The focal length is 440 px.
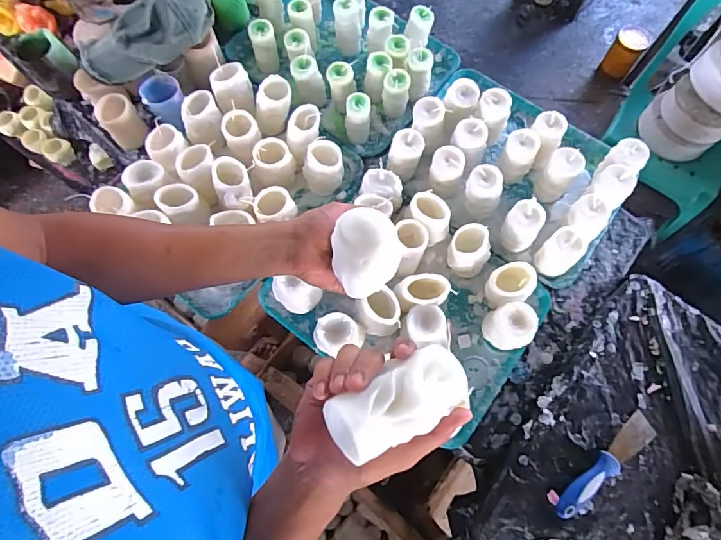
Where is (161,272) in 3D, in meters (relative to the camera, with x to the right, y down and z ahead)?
(-0.204, 0.003, 0.456)

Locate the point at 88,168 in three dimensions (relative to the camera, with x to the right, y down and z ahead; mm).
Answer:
(-860, -321, 1416)

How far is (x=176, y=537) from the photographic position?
11.56 inches

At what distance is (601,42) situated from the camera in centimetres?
187.7

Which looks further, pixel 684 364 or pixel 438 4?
pixel 438 4

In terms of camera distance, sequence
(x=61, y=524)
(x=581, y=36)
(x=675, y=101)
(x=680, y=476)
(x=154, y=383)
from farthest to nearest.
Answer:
(x=581, y=36), (x=675, y=101), (x=680, y=476), (x=154, y=383), (x=61, y=524)

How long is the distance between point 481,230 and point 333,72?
42.0cm

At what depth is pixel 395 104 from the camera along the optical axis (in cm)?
88.2

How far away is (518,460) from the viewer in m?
0.659

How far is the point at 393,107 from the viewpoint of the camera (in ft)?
2.929

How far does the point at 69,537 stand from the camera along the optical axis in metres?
0.239

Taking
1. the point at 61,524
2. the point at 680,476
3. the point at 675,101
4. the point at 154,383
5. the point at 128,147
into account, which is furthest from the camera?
the point at 675,101

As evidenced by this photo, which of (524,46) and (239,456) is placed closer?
(239,456)

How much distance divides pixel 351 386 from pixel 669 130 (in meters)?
1.335

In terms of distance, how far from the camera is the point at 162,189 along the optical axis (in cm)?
75.6

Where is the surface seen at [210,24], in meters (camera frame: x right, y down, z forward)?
(-0.288, -0.475, 0.856)

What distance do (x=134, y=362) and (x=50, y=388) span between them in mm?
76

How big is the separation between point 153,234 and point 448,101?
0.606m

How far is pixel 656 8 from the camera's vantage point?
1.968m

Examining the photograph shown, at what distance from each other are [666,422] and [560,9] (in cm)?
188.9

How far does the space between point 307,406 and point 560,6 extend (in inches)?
86.57

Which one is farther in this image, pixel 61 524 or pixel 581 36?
pixel 581 36

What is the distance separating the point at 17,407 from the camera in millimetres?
256
